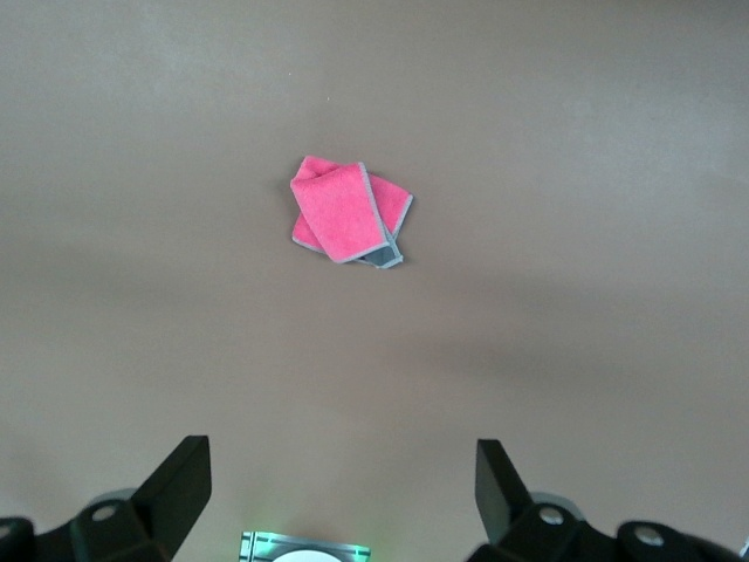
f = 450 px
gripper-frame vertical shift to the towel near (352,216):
0.094 m up
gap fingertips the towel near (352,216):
0.373 m
